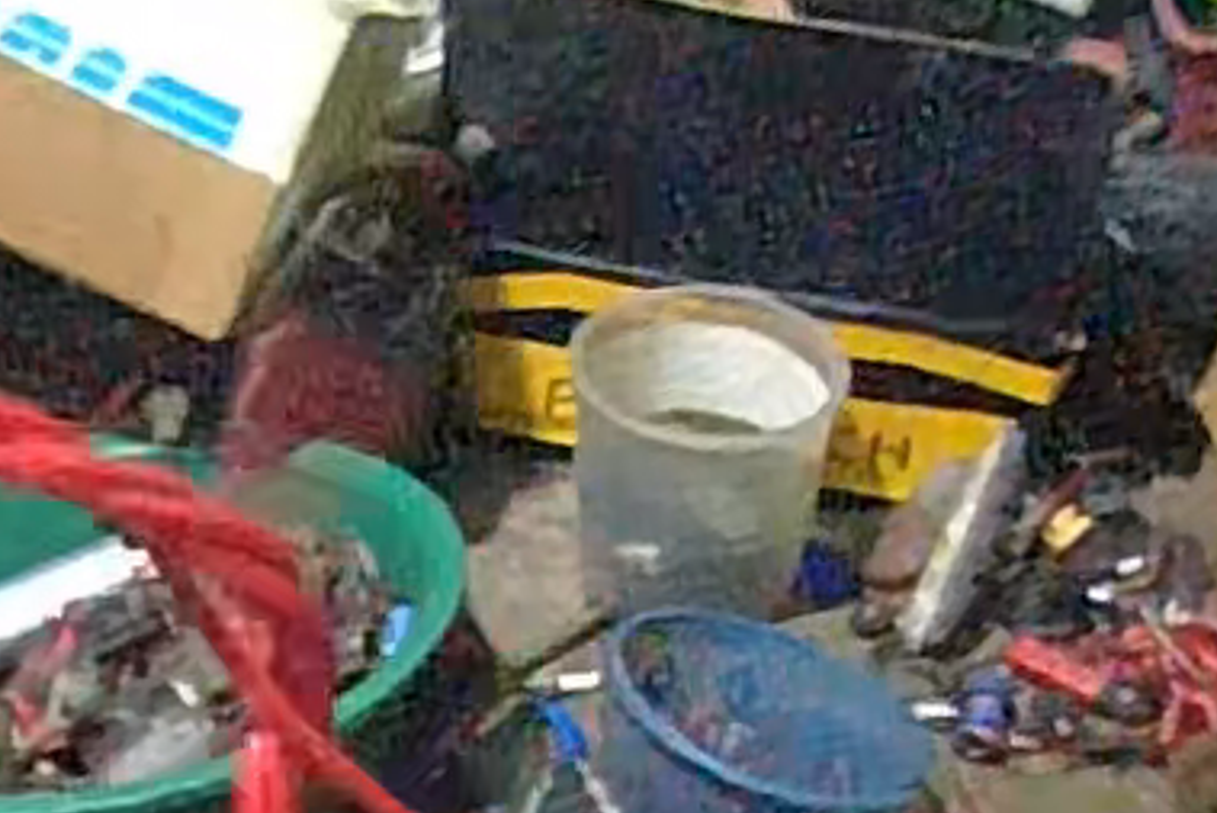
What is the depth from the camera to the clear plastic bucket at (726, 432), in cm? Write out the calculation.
Edge pixels: (716, 286), (716, 610)
True size parallel to the image plane: about 21.1 cm
Apparent size = 610 - 286 = 324 px
Focal length: about 1890 px
Depth = focal length * true size / apparent size = 1890 * 21.1 / 324 = 123.1 cm
